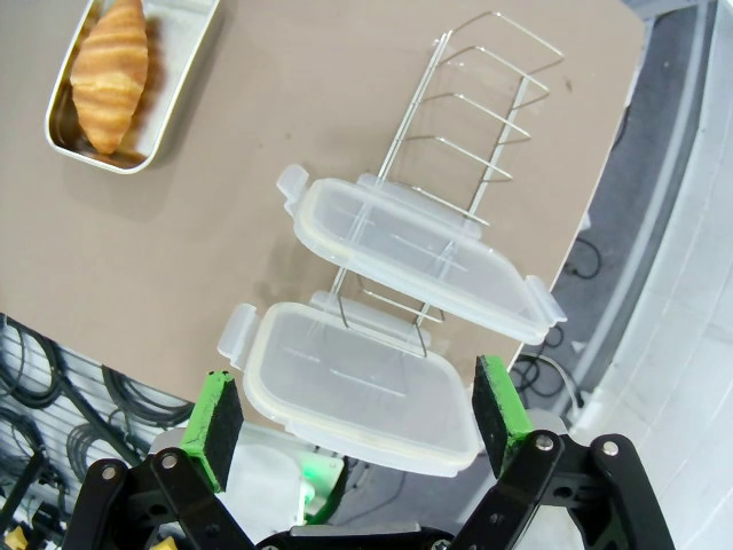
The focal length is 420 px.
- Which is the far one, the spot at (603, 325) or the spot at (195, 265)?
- the spot at (603, 325)
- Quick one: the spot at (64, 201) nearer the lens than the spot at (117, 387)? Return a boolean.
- true
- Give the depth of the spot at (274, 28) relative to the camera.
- 32.8 centimeters
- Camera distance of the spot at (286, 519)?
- 57.5 centimeters
